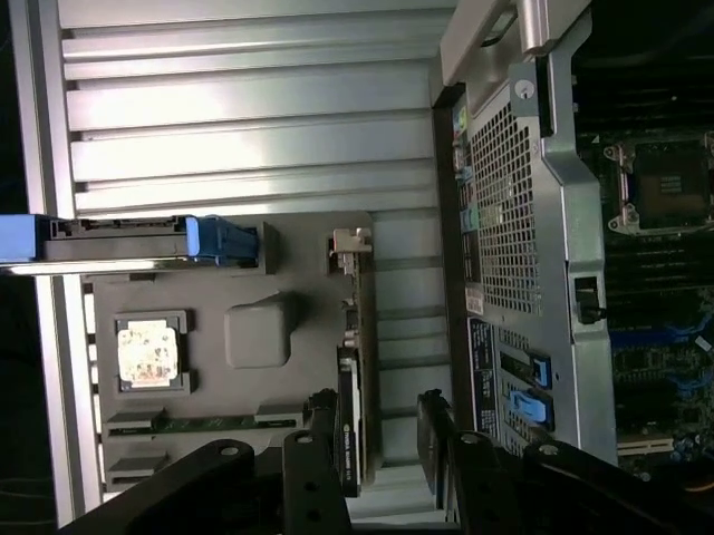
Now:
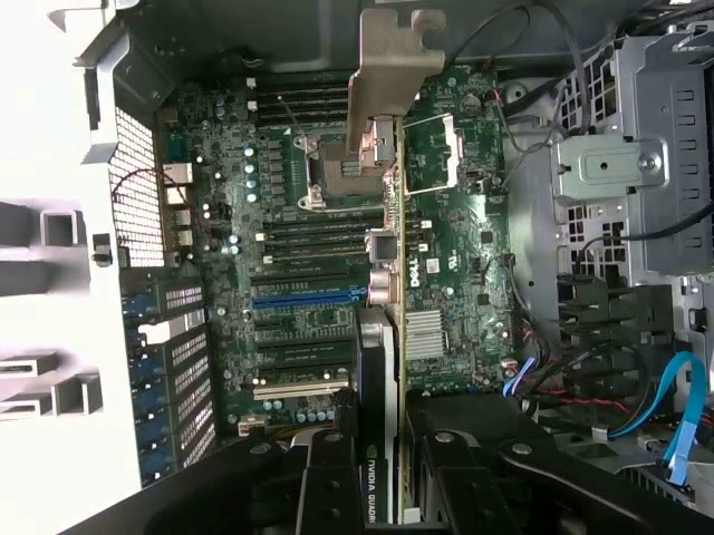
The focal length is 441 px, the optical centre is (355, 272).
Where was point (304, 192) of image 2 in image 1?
[614, 212]
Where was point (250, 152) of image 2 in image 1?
hidden
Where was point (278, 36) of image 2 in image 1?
[646, 22]
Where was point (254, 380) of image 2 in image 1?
hidden
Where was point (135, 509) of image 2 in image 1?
on the gripper
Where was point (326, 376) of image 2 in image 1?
[644, 431]
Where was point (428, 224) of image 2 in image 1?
out of view
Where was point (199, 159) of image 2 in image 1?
hidden
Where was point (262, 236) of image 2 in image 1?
hidden
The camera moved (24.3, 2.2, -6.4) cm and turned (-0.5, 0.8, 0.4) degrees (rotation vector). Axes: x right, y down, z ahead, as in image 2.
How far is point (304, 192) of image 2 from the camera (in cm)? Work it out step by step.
In image 1: (614, 212)
Lens distortion: small
With the camera's turn undone = (614, 212) rotated by (0.5, -0.8, -0.4) degrees = (606, 207)
Disparity in x = 606 - 304 = 302 px
Pixels from centre = 606 - 355 = 251 px
Depth = (focal length * move right - pixels from centre * move ahead) / disparity = (441 * 24.3 - 251 * (-6.4)) / 302 = (10716.3 - (-1606.4)) / 302 = 12322.7 / 302 = 40.8 cm
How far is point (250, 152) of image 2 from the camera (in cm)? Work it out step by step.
In image 1: hidden, so can't triangulate
Estimated depth: about 39.4 cm
